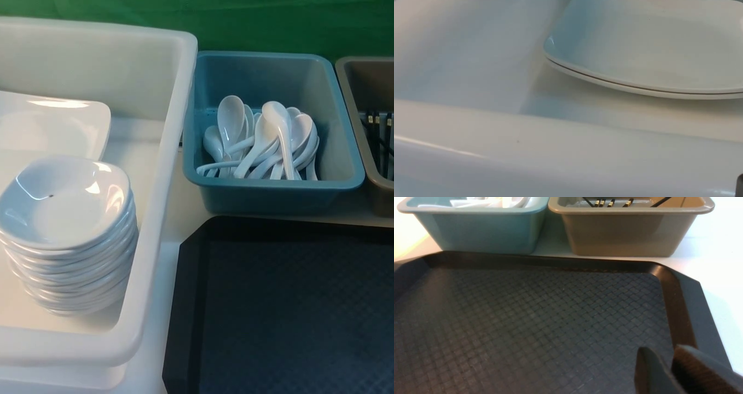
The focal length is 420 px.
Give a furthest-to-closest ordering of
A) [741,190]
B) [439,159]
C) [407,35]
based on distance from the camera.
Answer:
[407,35] → [439,159] → [741,190]

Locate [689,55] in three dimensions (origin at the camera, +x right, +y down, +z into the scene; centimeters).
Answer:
(14.2, -5.1, 48.1)

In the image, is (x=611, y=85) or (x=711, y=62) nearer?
(x=611, y=85)

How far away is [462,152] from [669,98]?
1.004 feet

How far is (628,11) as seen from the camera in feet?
1.879

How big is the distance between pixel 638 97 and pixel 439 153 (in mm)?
296

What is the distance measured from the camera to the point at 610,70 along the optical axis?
1.491ft

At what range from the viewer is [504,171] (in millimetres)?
152

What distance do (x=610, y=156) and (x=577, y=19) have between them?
0.417m

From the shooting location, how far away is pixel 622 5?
1.916 ft

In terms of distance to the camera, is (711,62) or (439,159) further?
(711,62)

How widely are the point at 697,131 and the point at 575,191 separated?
0.264 meters

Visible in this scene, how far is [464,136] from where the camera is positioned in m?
0.162

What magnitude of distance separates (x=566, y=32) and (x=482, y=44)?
20.1 cm

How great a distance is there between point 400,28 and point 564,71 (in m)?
0.205

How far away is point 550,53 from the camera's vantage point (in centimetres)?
45.5

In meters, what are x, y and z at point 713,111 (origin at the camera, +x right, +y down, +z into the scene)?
(0.144, 0.013, 0.408)

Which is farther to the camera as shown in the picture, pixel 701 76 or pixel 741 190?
pixel 701 76

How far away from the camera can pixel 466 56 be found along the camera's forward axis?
0.308 m

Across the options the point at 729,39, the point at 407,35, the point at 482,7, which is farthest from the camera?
the point at 729,39

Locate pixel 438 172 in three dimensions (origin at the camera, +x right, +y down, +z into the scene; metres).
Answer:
(-0.048, 0.027, 0.162)

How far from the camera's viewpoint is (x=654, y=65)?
465mm

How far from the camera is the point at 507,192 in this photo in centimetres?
15.6
